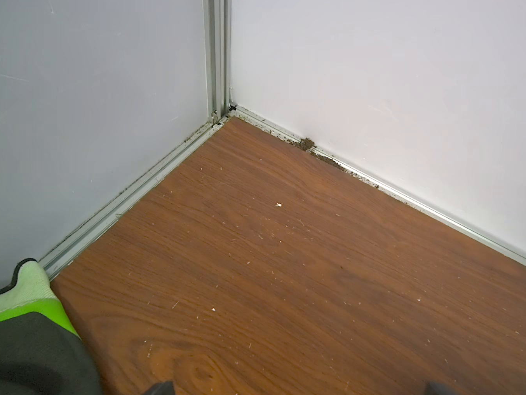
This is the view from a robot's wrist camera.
fingertips to the green-black glove at 12,370	28.4 cm
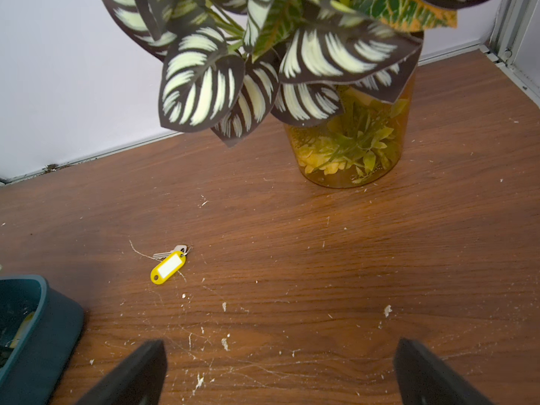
fingertips to the potted plant at 346,140	22.6 cm
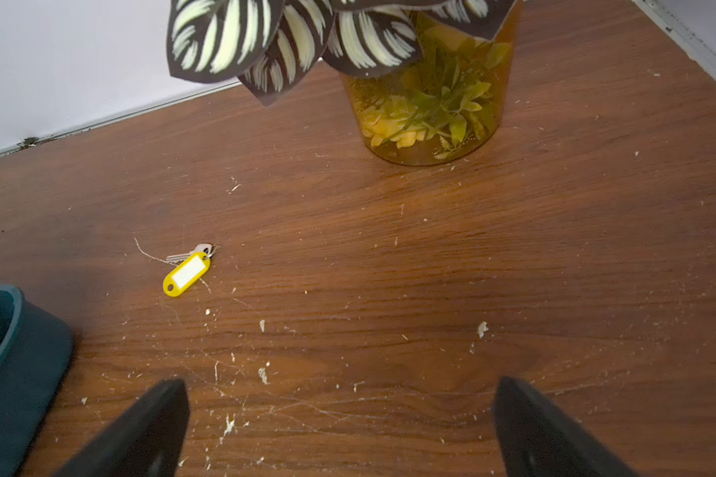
fingertips to the amber translucent pot at 429,112	23.1 cm
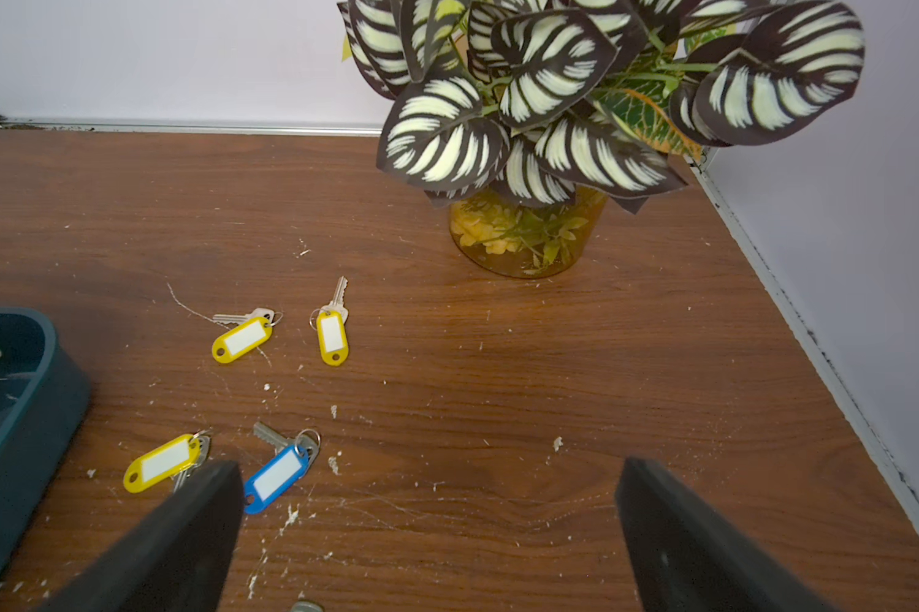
fingertips to the potted plant at 571,73	15.6 cm
